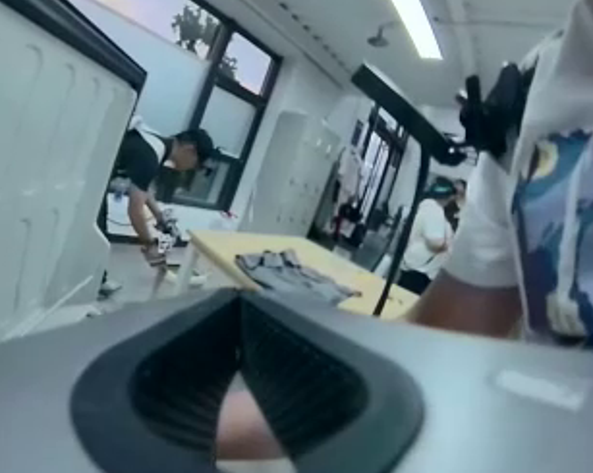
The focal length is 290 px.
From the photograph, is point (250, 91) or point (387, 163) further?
point (387, 163)

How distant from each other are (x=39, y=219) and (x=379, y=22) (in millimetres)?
2947

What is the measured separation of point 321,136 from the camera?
122.60 inches

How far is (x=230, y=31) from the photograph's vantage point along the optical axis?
94.18 inches

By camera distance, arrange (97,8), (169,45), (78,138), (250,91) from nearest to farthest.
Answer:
(78,138) < (97,8) < (169,45) < (250,91)

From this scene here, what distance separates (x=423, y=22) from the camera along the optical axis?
155.7 centimetres

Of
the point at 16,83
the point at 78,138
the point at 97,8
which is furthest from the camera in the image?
the point at 97,8

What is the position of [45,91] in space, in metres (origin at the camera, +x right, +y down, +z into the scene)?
(-0.233, -0.123, 0.183)

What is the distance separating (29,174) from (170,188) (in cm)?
273.3

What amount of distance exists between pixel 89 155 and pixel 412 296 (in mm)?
1462

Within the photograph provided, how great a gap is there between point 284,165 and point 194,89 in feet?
3.983

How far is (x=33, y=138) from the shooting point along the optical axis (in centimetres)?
19.9

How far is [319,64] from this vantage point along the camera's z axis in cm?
310.6

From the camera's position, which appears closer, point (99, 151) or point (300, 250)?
point (99, 151)

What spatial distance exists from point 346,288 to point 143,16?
2.516 m

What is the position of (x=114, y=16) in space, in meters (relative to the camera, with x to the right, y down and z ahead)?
(-1.406, -1.698, 1.555)

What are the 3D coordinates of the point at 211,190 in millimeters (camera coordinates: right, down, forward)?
(-934, -493, 3119)

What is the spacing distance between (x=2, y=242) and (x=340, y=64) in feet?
12.910

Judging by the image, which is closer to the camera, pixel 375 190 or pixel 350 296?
pixel 350 296

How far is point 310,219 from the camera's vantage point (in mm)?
3617

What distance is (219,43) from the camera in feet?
7.758

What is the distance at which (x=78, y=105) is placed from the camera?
0.246 m

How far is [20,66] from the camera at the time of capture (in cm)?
13.8
